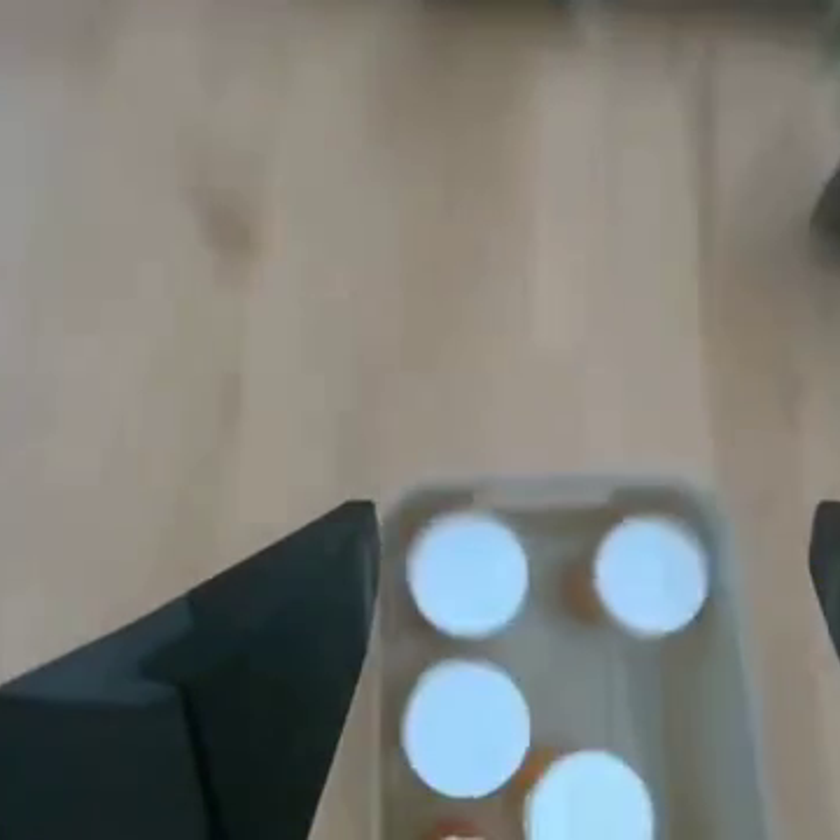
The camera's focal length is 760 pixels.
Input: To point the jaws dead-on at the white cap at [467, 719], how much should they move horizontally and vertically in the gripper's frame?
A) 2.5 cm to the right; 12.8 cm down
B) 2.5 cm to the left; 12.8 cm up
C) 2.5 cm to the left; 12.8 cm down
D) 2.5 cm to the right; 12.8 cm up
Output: C
